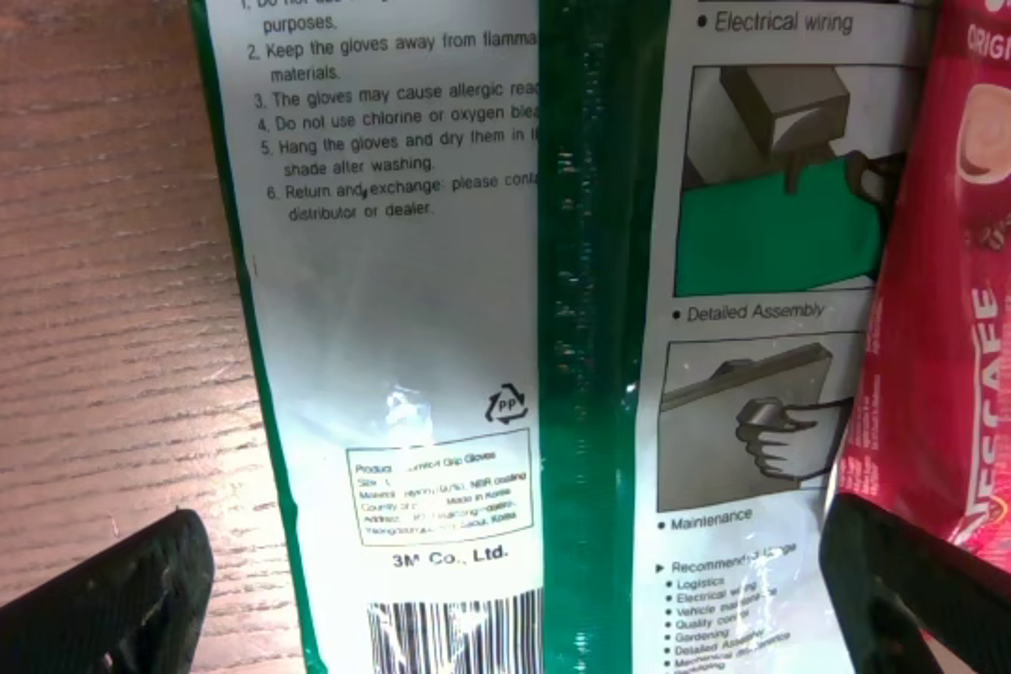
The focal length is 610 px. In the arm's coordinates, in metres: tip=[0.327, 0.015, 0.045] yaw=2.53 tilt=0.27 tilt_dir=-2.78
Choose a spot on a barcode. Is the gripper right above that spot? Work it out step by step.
Barcode: pixel (468, 637)
Going straight down, the gripper lands at: (484, 490)
Gap right in the image ≈ -0.003 m
Gap up in the image ≈ -0.036 m
Image right, in the arm's axes = (cos(yaw), sin(yaw)) = (cos(2.53), sin(2.53)) = (-0.819, 0.574)
Image up, in the arm's axes = (-sin(yaw), cos(yaw)) = (-0.574, -0.819)
Move = gap right · image right + gap up · image up = -0.003 · (-0.819, 0.574) + (-0.036) · (-0.574, -0.819) = (0.023, 0.028) m
New position = tip + move = (0.327, 0.015) + (0.023, 0.028) = (0.350, 0.043) m
Distance to move = √(0.023² + 0.028²) = 0.036 m
Lined up (within 0.02 m)? 0.036 ≥ 0.02, so no
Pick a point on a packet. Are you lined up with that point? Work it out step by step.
Packet: pixel (373, 94)
Going straight down, the gripper lands at: (484, 490)
Gap right in the image ≈ -0.018 m
Gap up in the image ≈ 0.071 m
Image right, in the arm's axes = (cos(yaw), sin(yaw)) = (cos(2.53), sin(2.53)) = (-0.819, 0.574)
Image up, in the arm's axes = (-sin(yaw), cos(yaw)) = (-0.574, -0.819)
Move = gap right · image right + gap up · image up = -0.018 · (-0.819, 0.574) + 0.071 · (-0.574, -0.819) = (-0.026, -0.068) m
New position = tip + move = (0.327, 0.015) + (-0.026, -0.068) = (0.301, -0.053) m
Distance to move = √((-0.026)² + (-0.068)²) = 0.073 m
Lined up (within 0.02 m)? 0.073 ≥ 0.02, so no
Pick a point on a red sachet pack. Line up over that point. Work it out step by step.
Red sachet pack: pixel (978, 442)
Going straight down, the gripper lands at: (484, 490)
Gap right in the image ≈ 0.083 m
Gap up in the image ≈ 0.013 m
Image right, in the arm's axes = (cos(yaw), sin(yaw)) = (cos(2.53), sin(2.53)) = (-0.819, 0.574)
Image up, in the arm's axes = (-sin(yaw), cos(yaw)) = (-0.574, -0.819)
Move = gap right · image right + gap up · image up = 0.083 · (-0.819, 0.574) + 0.013 · (-0.574, -0.819) = (-0.075, 0.037) m
New position = tip + move = (0.327, 0.015) + (-0.075, 0.037) = (0.252, 0.052) m
Distance to move = √((-0.075)² + 0.037²) = 0.084 m
Lined up to begin with (within 0.02 m)? 0.084 ≥ 0.02, so no
